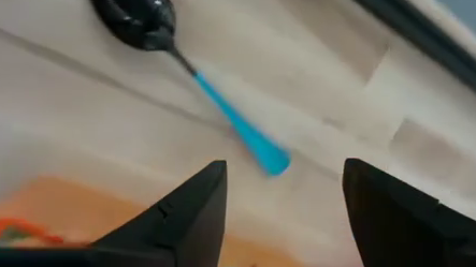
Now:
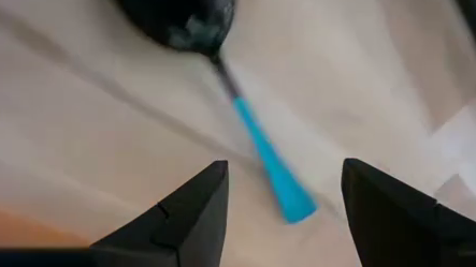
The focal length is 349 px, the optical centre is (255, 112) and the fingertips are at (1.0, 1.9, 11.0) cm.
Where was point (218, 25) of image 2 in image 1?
[166, 29]
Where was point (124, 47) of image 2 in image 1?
[117, 56]
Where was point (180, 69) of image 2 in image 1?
[154, 64]
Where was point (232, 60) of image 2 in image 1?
[185, 50]
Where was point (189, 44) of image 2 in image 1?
[156, 47]
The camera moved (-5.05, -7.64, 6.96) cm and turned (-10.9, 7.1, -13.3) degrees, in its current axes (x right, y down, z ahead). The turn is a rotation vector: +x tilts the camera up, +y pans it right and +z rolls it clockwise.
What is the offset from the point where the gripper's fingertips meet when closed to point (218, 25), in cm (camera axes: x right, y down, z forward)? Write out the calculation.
In image 1: (166, 29)
Lens distortion: small
Corrected for the turn = (166, 29) rotated by (10.9, -7.1, 13.3) degrees = (142, -76)
Disparity in y = -76 - 25 = -101 px
Pixels from centre = -76 - 112 = -188 px
Depth = (focal length * move down - pixels from centre * move ahead) / disparity = (349 * (-7.64) - (-188) * 6.96) / (-101) = (-2666.36 - (-1308.48)) / (-101) = -1357.88 / (-101) = 13.4 cm
Right of the camera = (x - centre x) * depth / focal length = (218 - 255) * 13.4 / 349 = -1.4 cm
Down from the camera = (y - centre y) * depth / focal length = (25 - 112) * 13.4 / 349 = -3.3 cm
Offset = (right, down, depth) - fingertips = (-1.4, -3.3, 13.4) - (1.0, 1.9, 11.0) = (-2.4, -5.2, 2.4) cm
Between the fingers? no
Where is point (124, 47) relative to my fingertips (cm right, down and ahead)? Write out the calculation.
In image 1: (117, 56)
Lens distortion: small
Corrected for the turn = (117, 56) rotated by (10.9, -7.1, 13.3) degrees = (81, -61)
Disparity in y = -61 - 47 = -108 px
Pixels from centre = -61 - 112 = -173 px
Depth = (focal length * move down - pixels from centre * move ahead) / disparity = (349 * (-7.64) - (-173) * 6.96) / (-108) = (-2666.36 - (-1204.08)) / (-108) = -1462.28 / (-108) = 13.5 cm
Right of the camera = (x - centre x) * depth / focal length = (124 - 255) * 13.5 / 349 = -5.1 cm
Down from the camera = (y - centre y) * depth / focal length = (47 - 112) * 13.5 / 349 = -2.5 cm
Offset = (right, down, depth) - fingertips = (-5.1, -2.5, 13.5) - (1.0, 1.9, 11.0) = (-6.1, -4.4, 2.5) cm
Between the fingers? no
